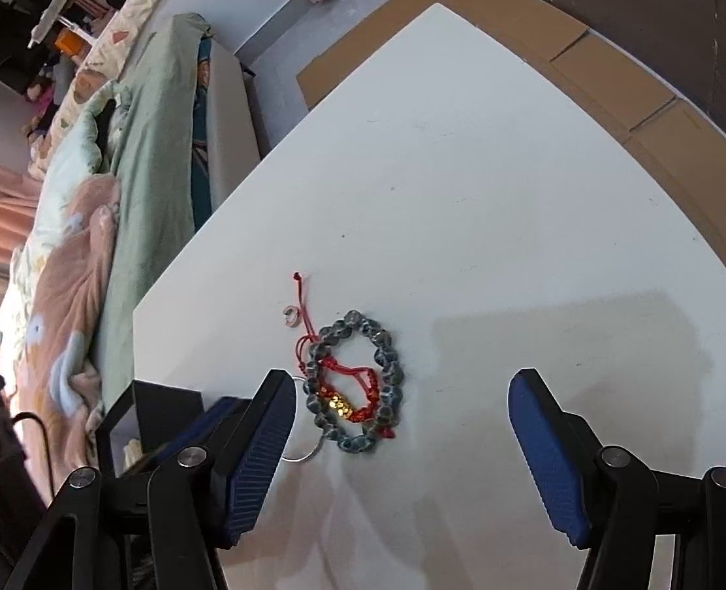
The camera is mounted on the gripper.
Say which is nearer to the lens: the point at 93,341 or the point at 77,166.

the point at 93,341

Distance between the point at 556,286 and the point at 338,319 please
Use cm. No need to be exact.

roughly 12 cm

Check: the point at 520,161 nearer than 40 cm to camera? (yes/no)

yes

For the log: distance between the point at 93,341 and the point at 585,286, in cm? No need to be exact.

roughly 62 cm

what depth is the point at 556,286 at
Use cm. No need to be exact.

roughly 15 cm

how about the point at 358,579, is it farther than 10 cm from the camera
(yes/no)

yes

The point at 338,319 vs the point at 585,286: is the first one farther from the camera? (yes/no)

yes

